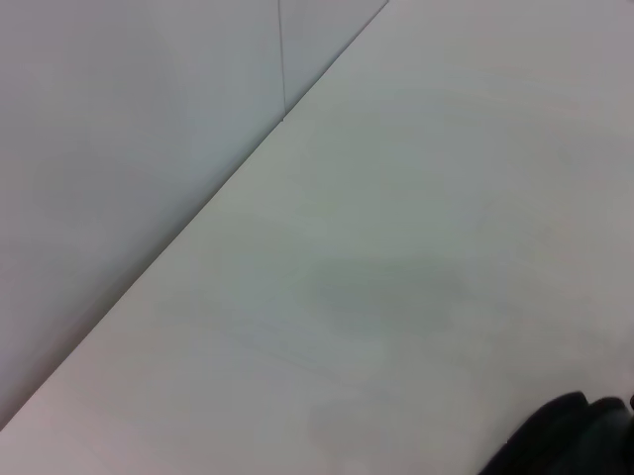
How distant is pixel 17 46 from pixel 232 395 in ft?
0.748

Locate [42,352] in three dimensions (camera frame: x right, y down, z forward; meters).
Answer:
(-0.175, 0.074, 0.397)

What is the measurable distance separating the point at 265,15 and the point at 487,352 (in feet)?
1.009

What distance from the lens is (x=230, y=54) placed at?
0.460 metres

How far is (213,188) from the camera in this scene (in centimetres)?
51.1

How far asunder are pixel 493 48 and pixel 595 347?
1.234 ft

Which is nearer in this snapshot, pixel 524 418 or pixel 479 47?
pixel 524 418

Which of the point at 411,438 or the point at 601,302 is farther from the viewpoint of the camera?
the point at 601,302

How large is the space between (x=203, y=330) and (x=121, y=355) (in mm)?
55

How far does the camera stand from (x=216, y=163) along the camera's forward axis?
50.0 centimetres

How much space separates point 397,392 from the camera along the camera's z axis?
0.375 meters

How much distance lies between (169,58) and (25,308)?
182 mm

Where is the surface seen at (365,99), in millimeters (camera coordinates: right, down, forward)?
(53, -139, 593)

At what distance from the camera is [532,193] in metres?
0.495

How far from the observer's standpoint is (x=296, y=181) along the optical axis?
0.512 m

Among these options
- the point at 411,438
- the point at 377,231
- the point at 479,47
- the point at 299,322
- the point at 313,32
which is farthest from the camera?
the point at 479,47

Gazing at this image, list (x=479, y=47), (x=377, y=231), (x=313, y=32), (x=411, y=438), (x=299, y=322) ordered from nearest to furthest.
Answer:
(x=411, y=438) → (x=299, y=322) → (x=377, y=231) → (x=313, y=32) → (x=479, y=47)

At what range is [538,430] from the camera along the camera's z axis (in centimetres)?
34.2

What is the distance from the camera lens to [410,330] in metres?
0.407

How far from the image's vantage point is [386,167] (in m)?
0.522

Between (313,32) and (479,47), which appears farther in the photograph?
(479,47)

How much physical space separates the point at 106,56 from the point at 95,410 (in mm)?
211

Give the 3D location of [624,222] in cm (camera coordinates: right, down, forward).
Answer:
(24.2, -1.4, 47.1)
